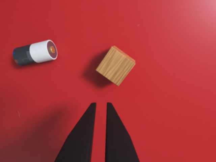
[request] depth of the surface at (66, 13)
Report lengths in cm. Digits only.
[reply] 20.5
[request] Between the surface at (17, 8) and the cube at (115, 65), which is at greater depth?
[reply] surface at (17, 8)
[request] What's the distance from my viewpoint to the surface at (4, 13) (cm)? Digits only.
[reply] 21.7
